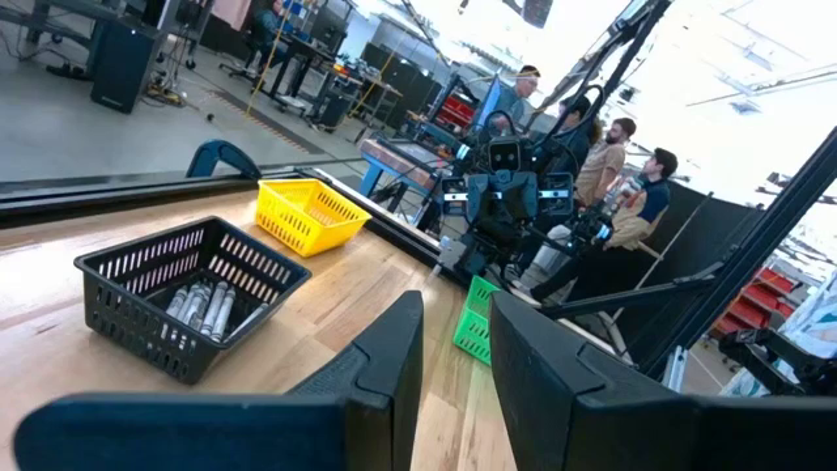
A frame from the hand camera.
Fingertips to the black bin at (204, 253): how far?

About 36.2cm from the black bin.

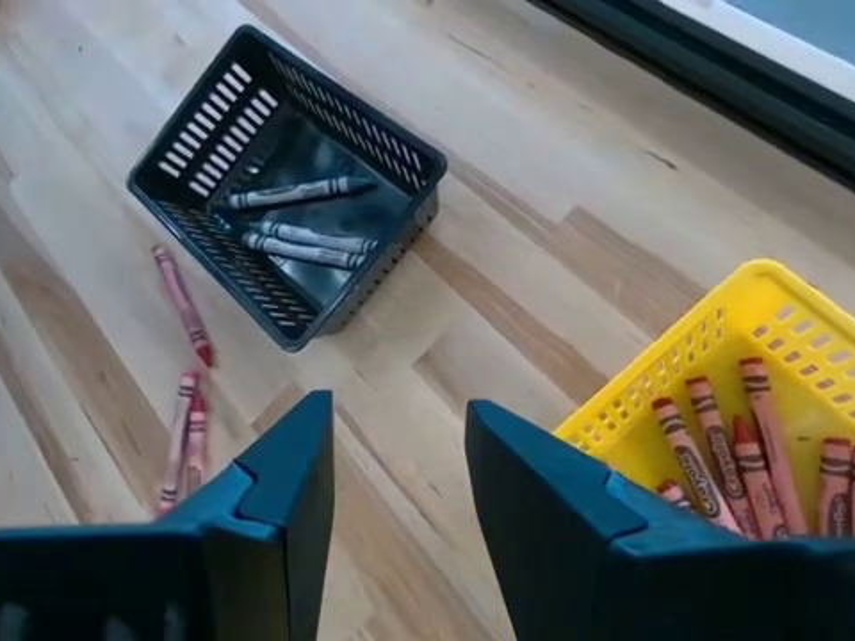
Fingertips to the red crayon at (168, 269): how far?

About 30.1cm from the red crayon at (168, 269).

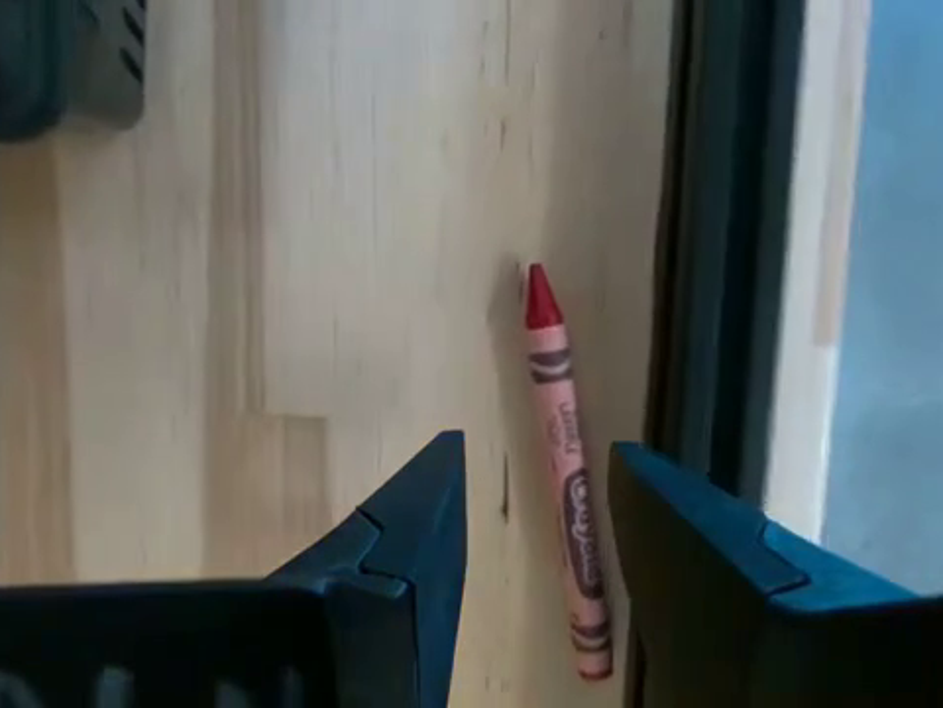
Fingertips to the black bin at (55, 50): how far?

About 9.3cm from the black bin.

